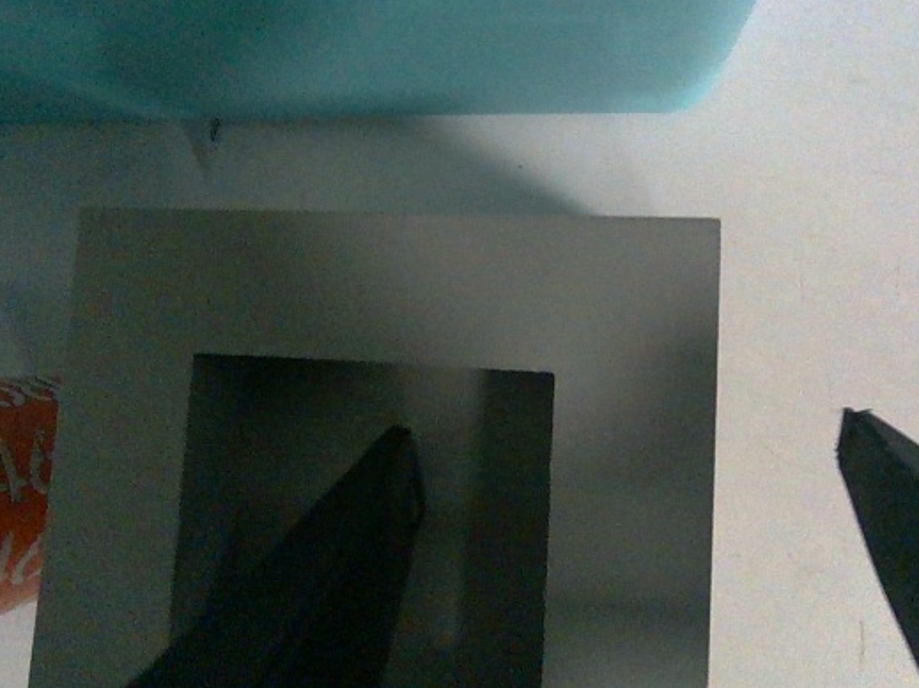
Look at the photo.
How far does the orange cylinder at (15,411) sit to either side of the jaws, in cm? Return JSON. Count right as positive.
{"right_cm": -11}
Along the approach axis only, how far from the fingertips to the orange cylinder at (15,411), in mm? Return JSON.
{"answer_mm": 30}
